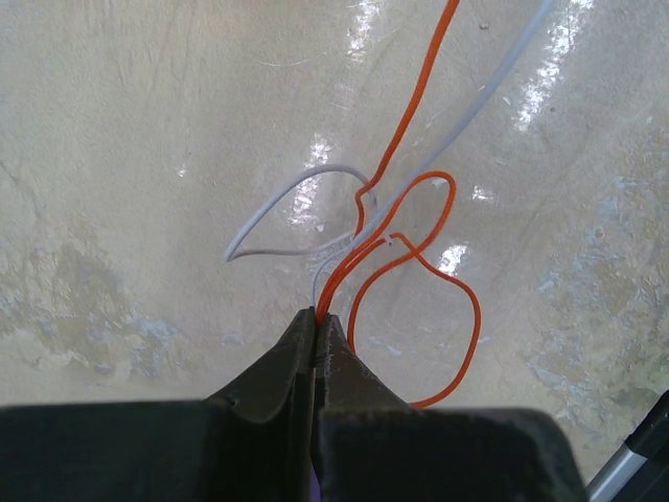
How far back from the lens is the surface at (19, 312) in millimetres? Roughly is fine.

I'd estimate 241 mm.

Please tell me whether the surface at (445, 104) or the surface at (82, 288) is farther from the camera.

The surface at (82, 288), I'd say.

I need the actual distance from the surface at (292, 66) to the surface at (94, 197), not the on-screen one. I need it in millimetres. Roughly is fine.

122 mm

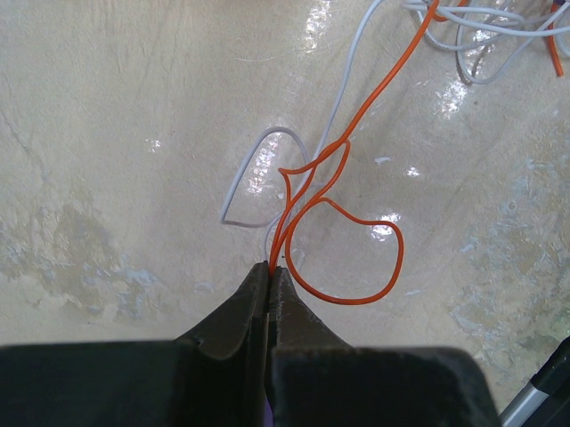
How far back from the lens is the surface at (342, 314) in millimetres? Roughly is fine.

I'd estimate 218 mm.

Please tell me whether the surface at (107, 18) or the surface at (304, 317) is farther from the camera.

The surface at (107, 18), I'd say.

I need the actual distance from the surface at (509, 225) to the surface at (304, 317), not the on-screen one. I need it in millimetres. Roughly is fine.

150 mm

